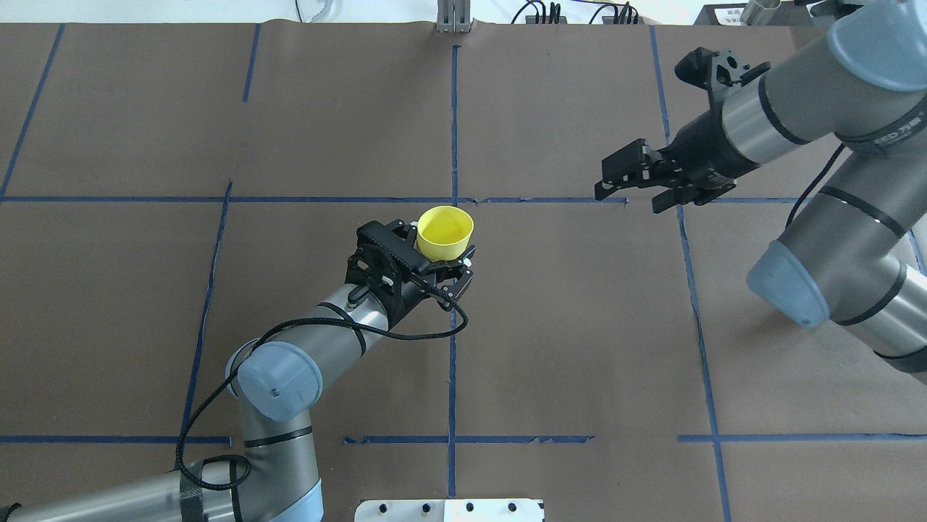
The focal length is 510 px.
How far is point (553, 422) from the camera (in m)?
0.764
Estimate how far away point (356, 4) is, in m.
1.198
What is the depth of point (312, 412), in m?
0.767
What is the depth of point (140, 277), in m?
0.836
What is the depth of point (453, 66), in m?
0.999
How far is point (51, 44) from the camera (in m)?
1.017
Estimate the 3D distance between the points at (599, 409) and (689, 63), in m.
0.498
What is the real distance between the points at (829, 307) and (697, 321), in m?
0.390
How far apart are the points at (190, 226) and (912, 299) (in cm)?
96.6
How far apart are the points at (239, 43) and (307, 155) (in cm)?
30.6
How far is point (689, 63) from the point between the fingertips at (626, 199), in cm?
17.7
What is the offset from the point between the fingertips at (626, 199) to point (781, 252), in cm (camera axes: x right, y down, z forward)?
7.9, 7.0, -18.8
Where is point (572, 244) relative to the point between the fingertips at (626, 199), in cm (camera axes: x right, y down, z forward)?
-2.2, 5.0, 22.4
